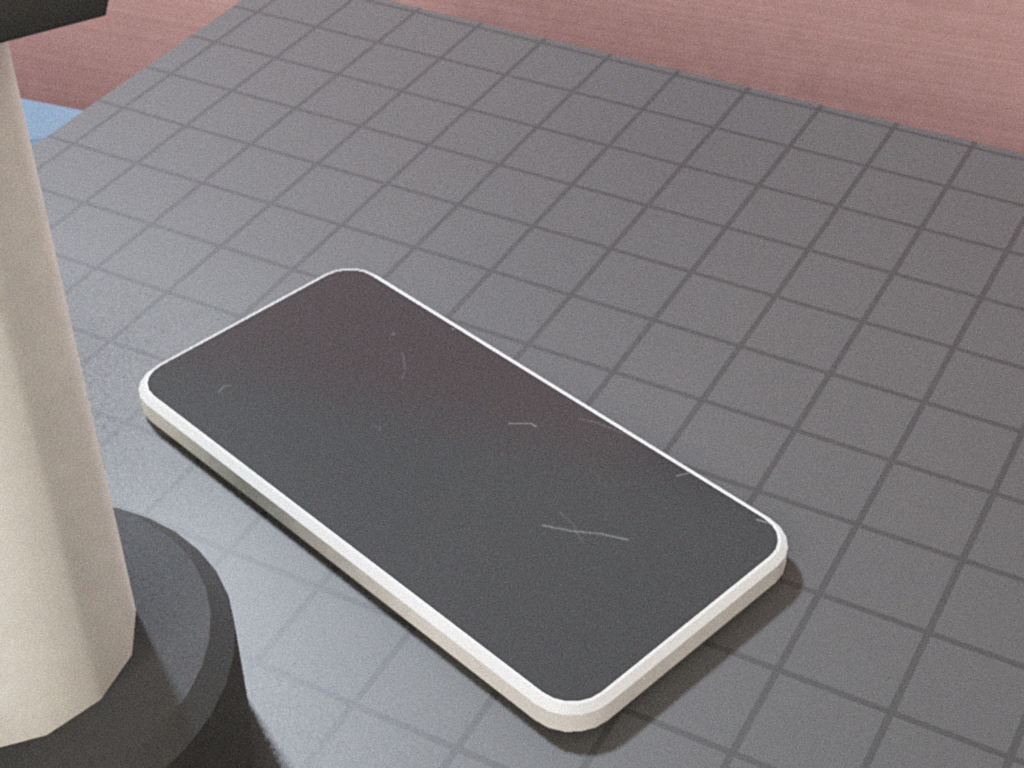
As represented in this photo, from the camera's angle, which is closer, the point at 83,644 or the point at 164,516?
the point at 83,644

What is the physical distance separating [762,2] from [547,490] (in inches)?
14.98

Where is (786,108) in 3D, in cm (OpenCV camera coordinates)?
(8.4, -8.4, 52.0)

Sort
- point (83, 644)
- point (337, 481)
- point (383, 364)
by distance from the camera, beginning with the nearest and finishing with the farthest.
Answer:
point (83, 644)
point (337, 481)
point (383, 364)

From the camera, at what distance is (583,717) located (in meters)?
0.330

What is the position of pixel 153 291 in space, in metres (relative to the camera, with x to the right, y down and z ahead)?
(-0.095, -0.025, 0.451)

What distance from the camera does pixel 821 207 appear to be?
477mm

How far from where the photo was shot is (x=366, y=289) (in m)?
0.436

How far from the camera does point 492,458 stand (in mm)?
385

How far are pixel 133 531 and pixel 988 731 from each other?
172mm

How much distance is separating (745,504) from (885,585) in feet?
0.113

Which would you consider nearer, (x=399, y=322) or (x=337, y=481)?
(x=337, y=481)

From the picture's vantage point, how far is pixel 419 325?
424 millimetres

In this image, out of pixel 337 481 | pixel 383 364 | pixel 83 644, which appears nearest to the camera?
pixel 83 644

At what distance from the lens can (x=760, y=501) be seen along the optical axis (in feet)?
1.261

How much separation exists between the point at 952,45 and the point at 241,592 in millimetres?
431

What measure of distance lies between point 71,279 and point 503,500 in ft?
0.499

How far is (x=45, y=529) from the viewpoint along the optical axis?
0.269 metres

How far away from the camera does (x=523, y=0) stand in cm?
73.8

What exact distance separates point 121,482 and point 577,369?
11.4cm

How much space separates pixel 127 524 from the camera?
331 millimetres

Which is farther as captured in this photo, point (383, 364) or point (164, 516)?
point (383, 364)

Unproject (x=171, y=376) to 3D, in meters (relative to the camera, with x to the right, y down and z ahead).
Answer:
(-0.082, -0.002, 0.409)
